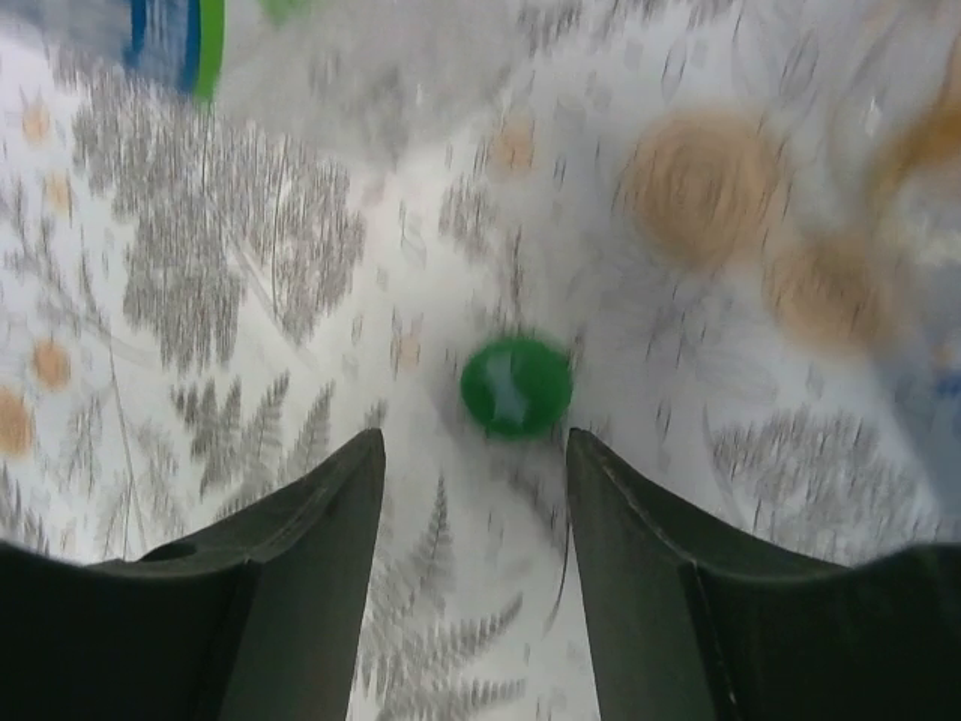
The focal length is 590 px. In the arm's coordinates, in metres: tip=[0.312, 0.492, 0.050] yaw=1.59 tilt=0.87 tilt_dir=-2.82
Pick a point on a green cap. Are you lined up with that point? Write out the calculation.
Green cap: pixel (515, 382)
Where the gripper would land if lowered straight down: (491, 435)
Gap right in the image ≈ 0.007 m
Gap up in the image ≈ 0.015 m
Image right, in the arm's axes = (cos(yaw), sin(yaw)) = (cos(1.59), sin(1.59)) = (-0.019, 1.000)
Image up, in the arm's axes = (-sin(yaw), cos(yaw)) = (-1.000, -0.019)
Move = gap right · image right + gap up · image up = 0.007 · (-0.019, 1.000) + 0.015 · (-1.000, -0.019) = (-0.015, 0.007) m
New position = tip + move = (0.312, 0.492) + (-0.015, 0.007) = (0.297, 0.499) m
Length of the move = √((-0.015)² + 0.007²) = 0.017 m
Lined up (within 0.02 m)? 0.017 < 0.02, so yes
